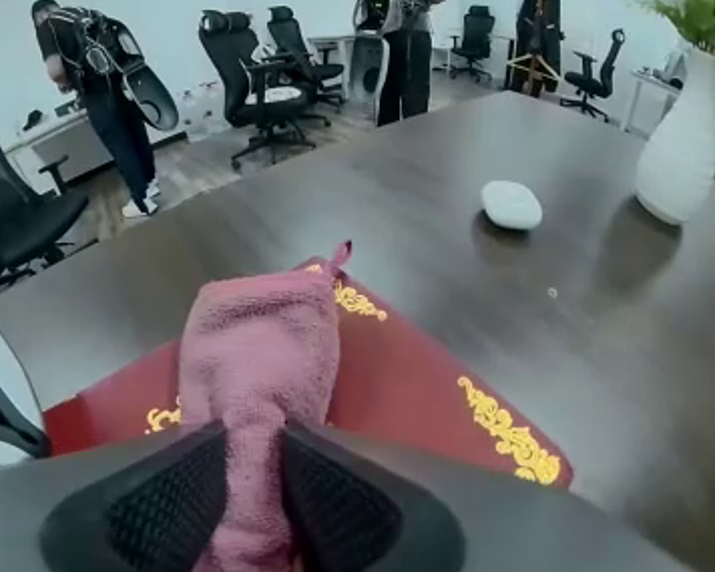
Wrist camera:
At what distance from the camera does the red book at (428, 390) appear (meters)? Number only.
0.131
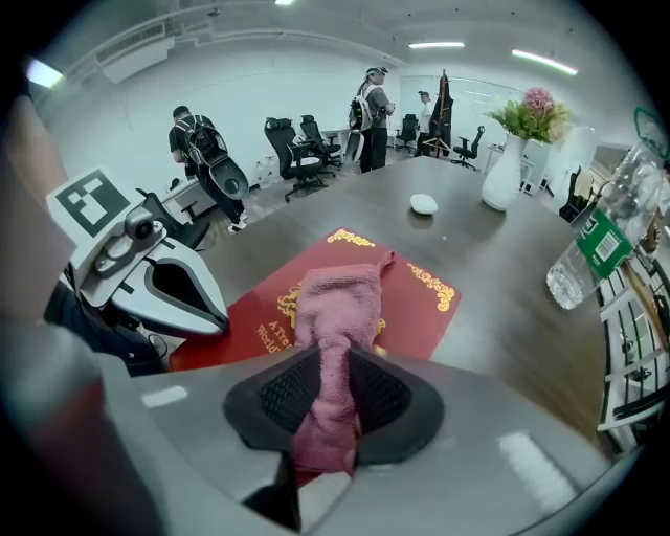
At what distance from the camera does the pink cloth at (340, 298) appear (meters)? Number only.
0.121
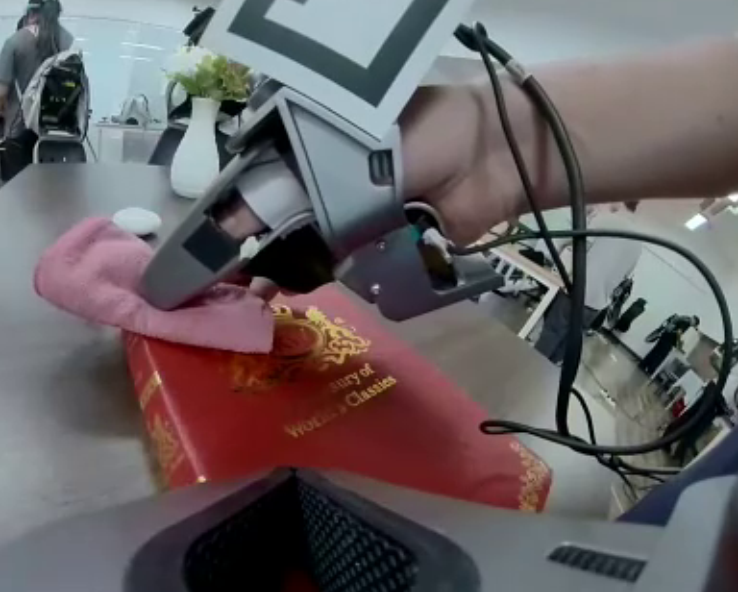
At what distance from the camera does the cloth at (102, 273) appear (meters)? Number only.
0.116
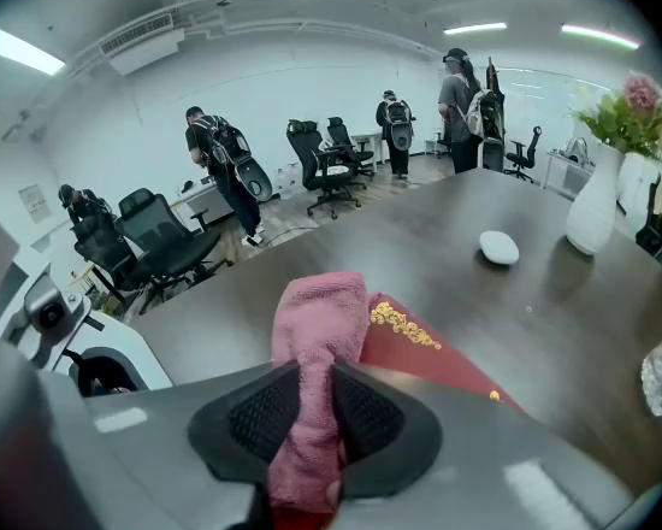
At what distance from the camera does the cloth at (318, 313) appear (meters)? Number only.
0.121
